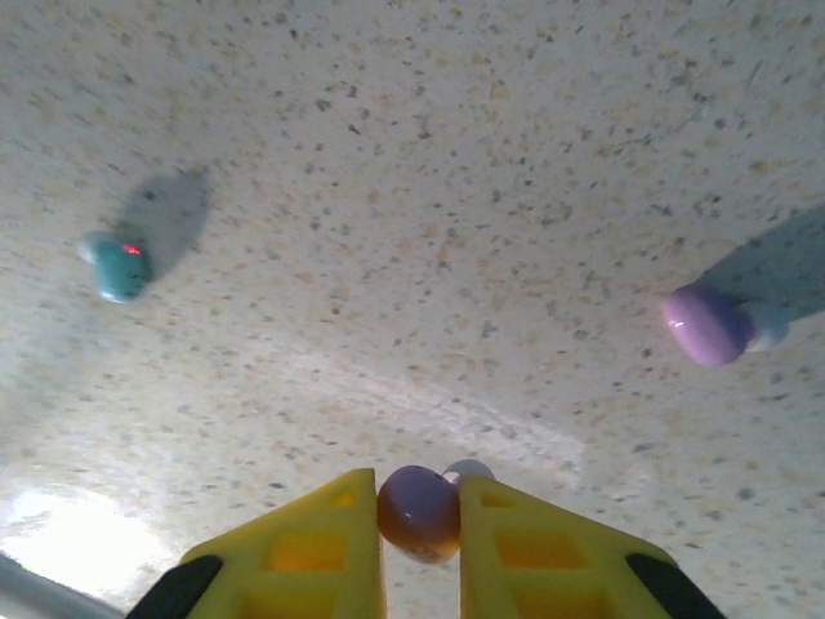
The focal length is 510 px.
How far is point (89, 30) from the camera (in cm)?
16.2
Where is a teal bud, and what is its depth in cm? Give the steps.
Pixel: (119, 268)
Endpoints: (94, 275), (145, 248)
Size in pixels = sqrt((145 - 94)^2 + (275 - 248)^2) = 58 px
Actual size ≈ 1.8 cm
Depth = focal length * actual size / size in pixels = 510 * 1.8 / 58 = 15.8 cm
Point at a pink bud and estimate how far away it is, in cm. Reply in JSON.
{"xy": [418, 513], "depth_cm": 8.1}
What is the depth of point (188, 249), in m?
0.170
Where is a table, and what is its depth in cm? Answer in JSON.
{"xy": [426, 194], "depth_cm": 14.3}
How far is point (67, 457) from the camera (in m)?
0.213
